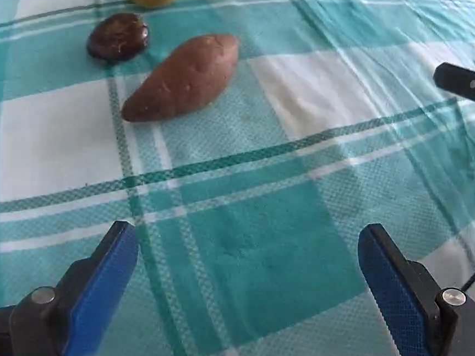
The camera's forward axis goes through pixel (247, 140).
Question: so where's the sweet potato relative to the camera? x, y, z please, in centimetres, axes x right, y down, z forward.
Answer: (-3.3, -2.8, 18.2)

